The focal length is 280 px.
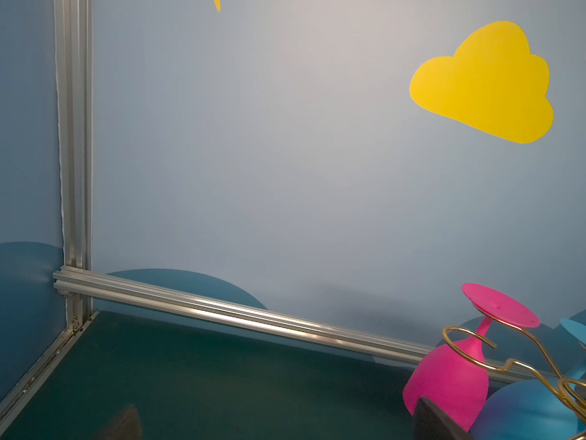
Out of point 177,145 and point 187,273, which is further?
point 187,273

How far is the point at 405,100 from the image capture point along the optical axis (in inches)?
18.62

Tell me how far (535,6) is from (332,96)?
0.29 m

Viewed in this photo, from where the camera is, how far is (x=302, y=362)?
1.801ft

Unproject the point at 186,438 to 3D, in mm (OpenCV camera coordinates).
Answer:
(-149, 282, 356)

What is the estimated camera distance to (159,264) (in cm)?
51.8

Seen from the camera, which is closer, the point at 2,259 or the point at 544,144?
the point at 2,259

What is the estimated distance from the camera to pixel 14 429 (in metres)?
0.30

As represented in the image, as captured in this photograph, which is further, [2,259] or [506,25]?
[506,25]

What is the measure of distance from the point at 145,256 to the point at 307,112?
373 mm

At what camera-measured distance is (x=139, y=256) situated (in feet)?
1.67

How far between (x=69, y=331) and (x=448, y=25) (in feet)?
2.47

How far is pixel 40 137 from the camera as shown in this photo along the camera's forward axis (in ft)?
1.29

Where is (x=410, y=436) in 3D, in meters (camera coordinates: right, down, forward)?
(0.207, 0.358, 0.480)

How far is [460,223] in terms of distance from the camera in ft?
1.82

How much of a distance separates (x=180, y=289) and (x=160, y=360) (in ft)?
0.43

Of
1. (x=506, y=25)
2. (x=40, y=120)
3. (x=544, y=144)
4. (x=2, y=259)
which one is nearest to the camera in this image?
(x=2, y=259)

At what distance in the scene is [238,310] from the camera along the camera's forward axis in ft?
1.72

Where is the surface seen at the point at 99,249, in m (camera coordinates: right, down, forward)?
(-0.358, 0.051, 0.497)

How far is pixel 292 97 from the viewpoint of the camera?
1.484 ft

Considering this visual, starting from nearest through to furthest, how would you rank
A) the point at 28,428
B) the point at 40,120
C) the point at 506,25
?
the point at 28,428
the point at 40,120
the point at 506,25

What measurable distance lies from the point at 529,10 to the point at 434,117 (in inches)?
6.35

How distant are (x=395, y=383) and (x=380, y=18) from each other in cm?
60.9
